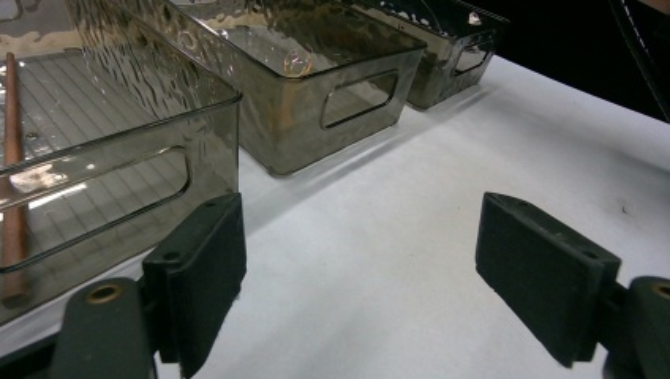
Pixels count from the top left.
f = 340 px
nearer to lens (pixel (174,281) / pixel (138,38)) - pixel (174,281)
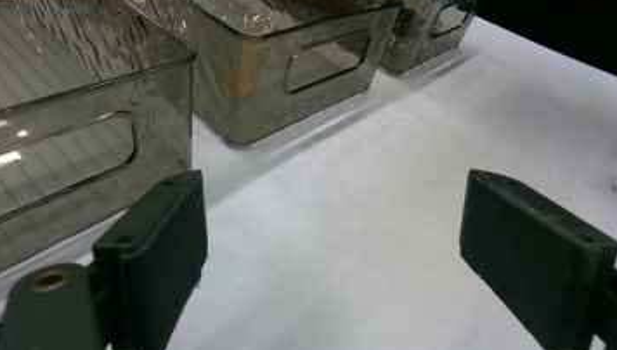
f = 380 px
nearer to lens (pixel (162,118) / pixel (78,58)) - pixel (162,118)
